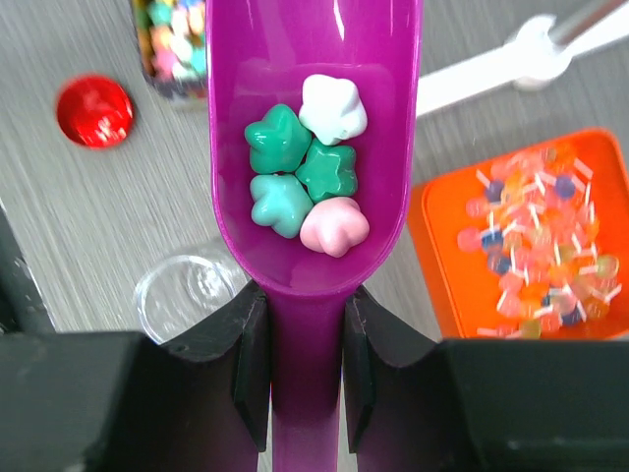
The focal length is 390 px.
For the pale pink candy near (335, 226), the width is 2.1 centimetres.
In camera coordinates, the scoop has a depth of 11.8 centimetres.
